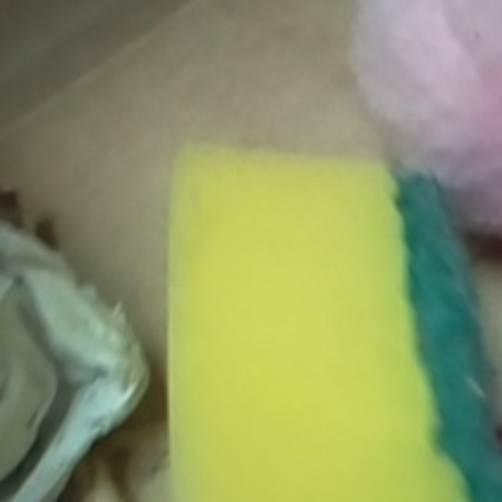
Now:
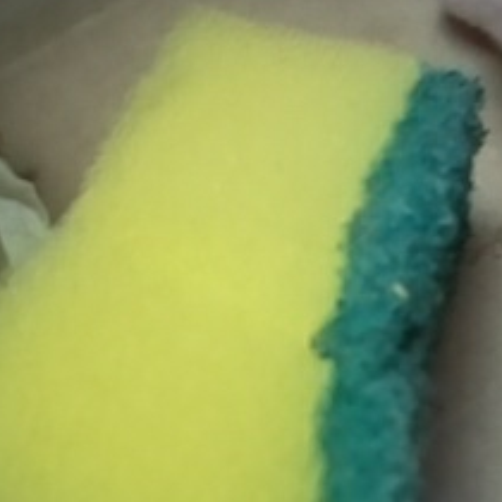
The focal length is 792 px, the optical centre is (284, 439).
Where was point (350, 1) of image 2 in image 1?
[319, 51]
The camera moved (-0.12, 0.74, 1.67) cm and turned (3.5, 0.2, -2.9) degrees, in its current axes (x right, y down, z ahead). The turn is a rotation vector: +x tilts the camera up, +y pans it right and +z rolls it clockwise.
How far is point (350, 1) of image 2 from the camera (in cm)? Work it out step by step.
In image 1: (319, 51)
Lens distortion: too large to triangulate
Estimated depth ≈ 10.0 cm
